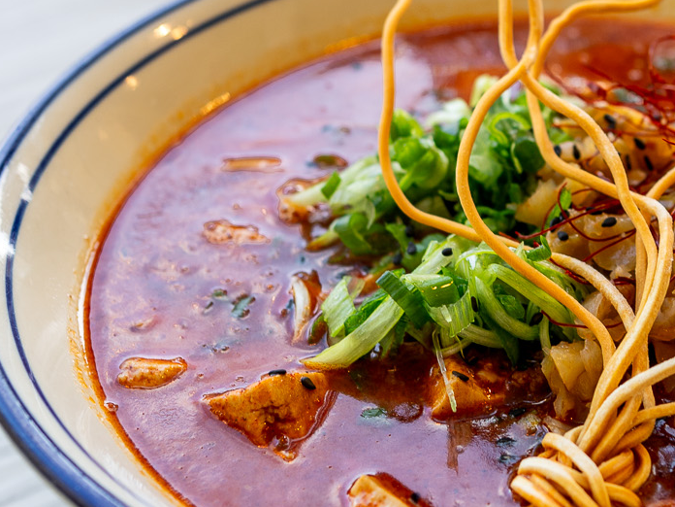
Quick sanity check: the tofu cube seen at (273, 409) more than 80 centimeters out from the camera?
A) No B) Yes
A) No
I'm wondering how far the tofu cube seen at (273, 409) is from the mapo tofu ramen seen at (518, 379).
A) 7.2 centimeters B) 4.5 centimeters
B) 4.5 centimeters
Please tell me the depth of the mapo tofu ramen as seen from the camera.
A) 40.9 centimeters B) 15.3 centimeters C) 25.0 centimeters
A) 40.9 centimeters
